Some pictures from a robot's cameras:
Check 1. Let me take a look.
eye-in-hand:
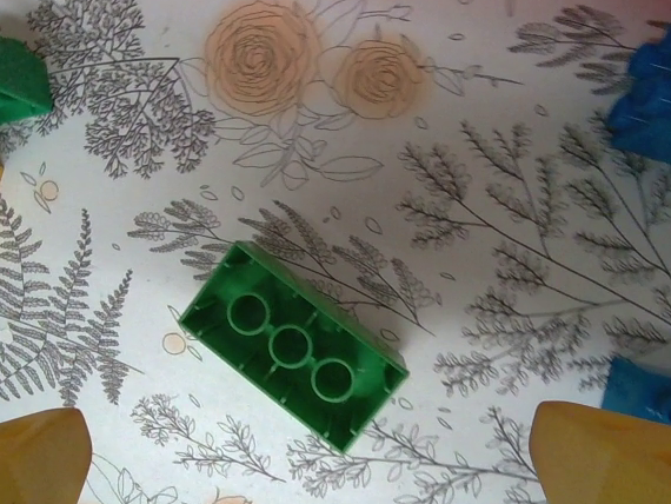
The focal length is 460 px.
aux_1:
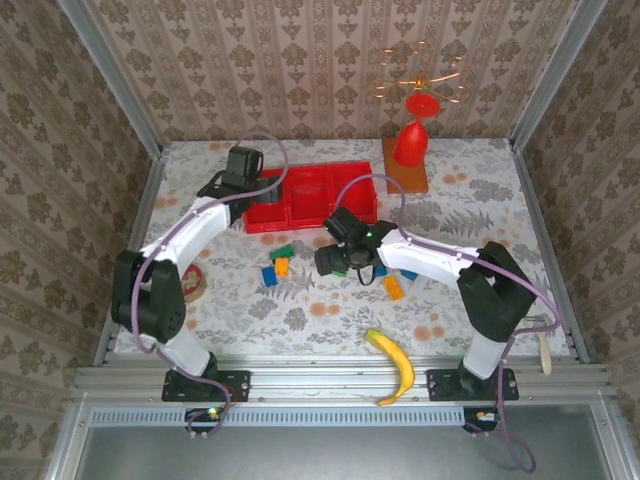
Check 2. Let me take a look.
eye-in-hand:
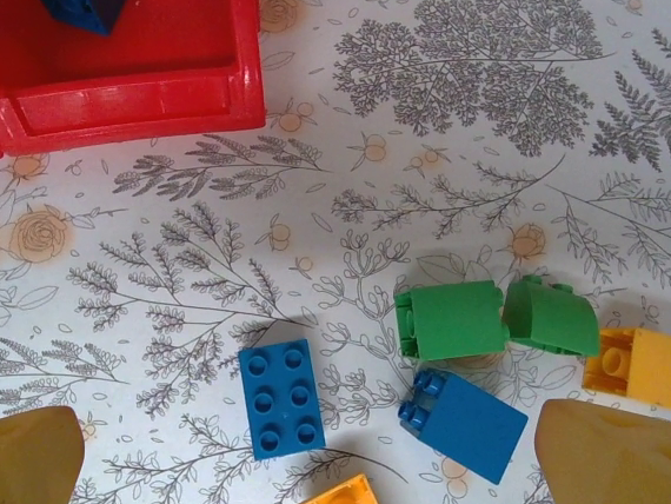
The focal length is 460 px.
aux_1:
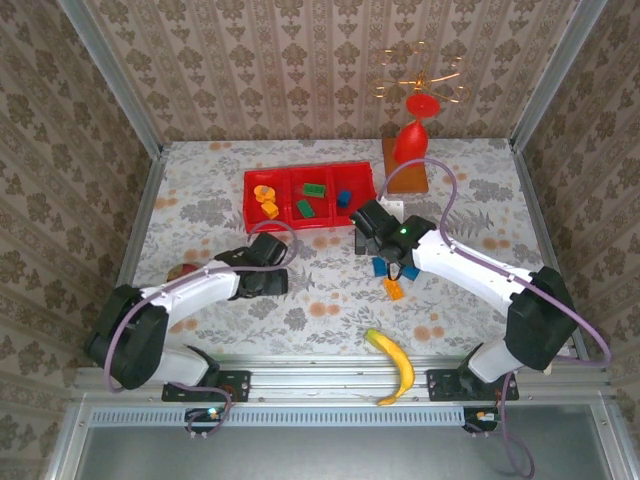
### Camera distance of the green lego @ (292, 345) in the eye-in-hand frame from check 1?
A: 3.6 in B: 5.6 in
B

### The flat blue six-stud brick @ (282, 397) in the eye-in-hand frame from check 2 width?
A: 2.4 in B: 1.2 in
B

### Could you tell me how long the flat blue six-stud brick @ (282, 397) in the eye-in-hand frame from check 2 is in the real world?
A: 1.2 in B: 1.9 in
B

